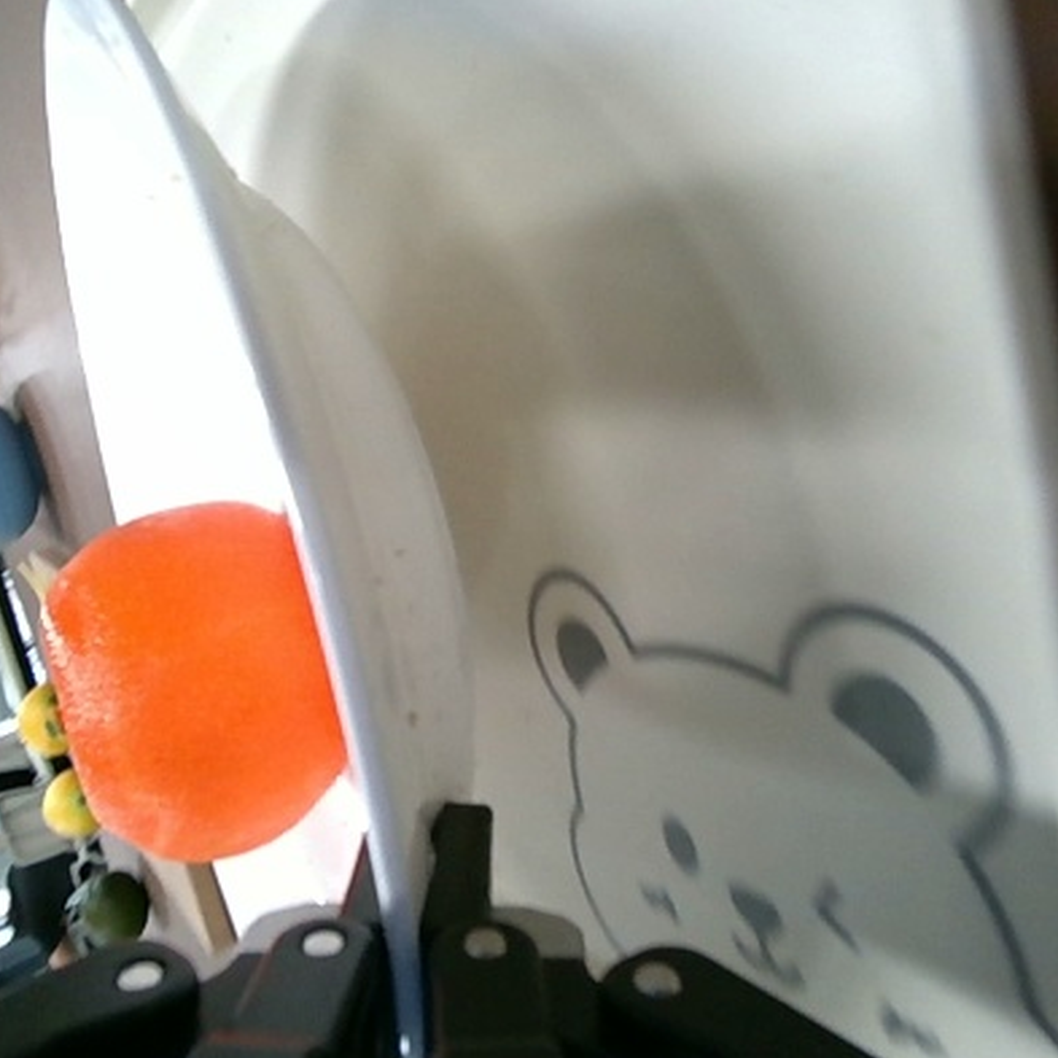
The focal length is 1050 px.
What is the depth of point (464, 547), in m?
0.22
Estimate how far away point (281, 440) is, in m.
0.12
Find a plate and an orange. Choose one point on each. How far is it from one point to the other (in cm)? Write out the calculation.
Plate: pixel (316, 424), depth ≈ 12.2 cm
Orange: pixel (184, 658), depth ≈ 18.1 cm
Difference across the image ≈ 5.0 cm
Depth difference = 18.1 - 12.2 = 5.9 cm
Total distance = sqrt(difference across the image^2 + depth difference^2) = sqrt(5.0^2 + 5.9^2) = 7.7 cm
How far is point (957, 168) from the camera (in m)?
0.10
